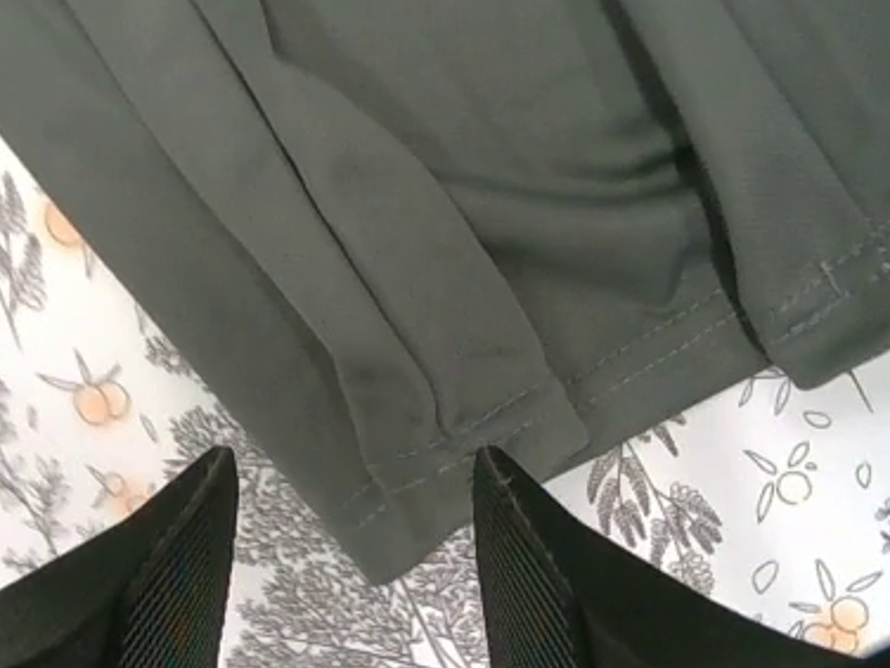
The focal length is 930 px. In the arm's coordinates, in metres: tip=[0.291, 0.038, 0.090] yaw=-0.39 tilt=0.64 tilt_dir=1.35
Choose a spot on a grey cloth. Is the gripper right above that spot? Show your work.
Grey cloth: pixel (510, 110)
Where the gripper would land: (392, 362)
Error right in the picture ≈ 0.024 m
Error up in the picture ≈ 0.056 m
Picture right, in the arm's axes = (cos(yaw), sin(yaw)) = (cos(-0.39), sin(-0.39)) = (0.925, -0.380)
Picture up, in the arm's axes = (-sin(yaw), cos(yaw)) = (0.380, 0.925)
Move = error right × picture right + error up × picture up = 0.024 × (0.925, -0.380) + 0.056 × (0.380, 0.925) = (0.043, 0.043) m
New position = tip + move = (0.291, 0.038) + (0.043, 0.043) = (0.334, 0.081) m
Distance to move = √(0.043² + 0.043²) = 0.061 m
Lined up (within 0.02 m)? 0.061 ≥ 0.02, so no
